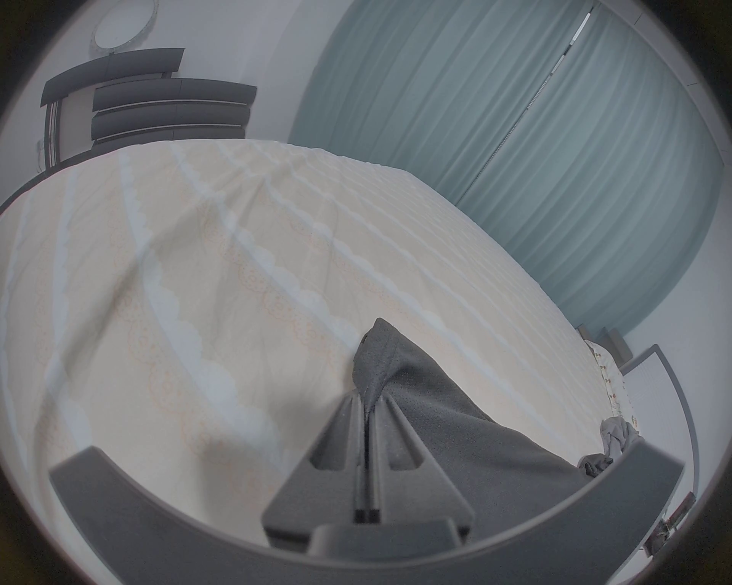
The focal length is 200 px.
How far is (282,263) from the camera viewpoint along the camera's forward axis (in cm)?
14.7

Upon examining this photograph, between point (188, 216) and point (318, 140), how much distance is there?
1921 millimetres

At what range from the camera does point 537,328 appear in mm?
363

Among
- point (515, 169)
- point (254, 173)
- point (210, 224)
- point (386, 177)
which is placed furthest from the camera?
point (515, 169)

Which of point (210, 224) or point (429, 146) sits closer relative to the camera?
point (210, 224)

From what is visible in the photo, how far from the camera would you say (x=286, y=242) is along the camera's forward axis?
0.165 meters

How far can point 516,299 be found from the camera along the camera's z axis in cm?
40.3

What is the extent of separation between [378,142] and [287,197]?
1.442 metres

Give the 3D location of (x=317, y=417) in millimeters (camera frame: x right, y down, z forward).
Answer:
(-25, 65, 90)

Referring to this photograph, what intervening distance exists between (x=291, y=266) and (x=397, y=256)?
135 mm

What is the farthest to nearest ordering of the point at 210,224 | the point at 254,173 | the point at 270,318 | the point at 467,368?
the point at 254,173
the point at 467,368
the point at 210,224
the point at 270,318

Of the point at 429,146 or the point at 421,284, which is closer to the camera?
the point at 421,284

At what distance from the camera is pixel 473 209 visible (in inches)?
43.54

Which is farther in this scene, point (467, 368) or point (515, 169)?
point (515, 169)

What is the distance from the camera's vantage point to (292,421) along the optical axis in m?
0.084

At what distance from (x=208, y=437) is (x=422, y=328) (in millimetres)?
169

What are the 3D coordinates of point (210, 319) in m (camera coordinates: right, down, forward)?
(-0.087, 0.015, 0.094)

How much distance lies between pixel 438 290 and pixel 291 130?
2.272 meters

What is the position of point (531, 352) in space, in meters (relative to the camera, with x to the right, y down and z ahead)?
(0.280, 0.101, 0.265)

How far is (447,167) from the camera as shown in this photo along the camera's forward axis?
3.559 ft

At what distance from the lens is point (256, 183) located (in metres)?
0.206

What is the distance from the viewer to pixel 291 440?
0.078m

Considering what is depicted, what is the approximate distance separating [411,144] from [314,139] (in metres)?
0.952
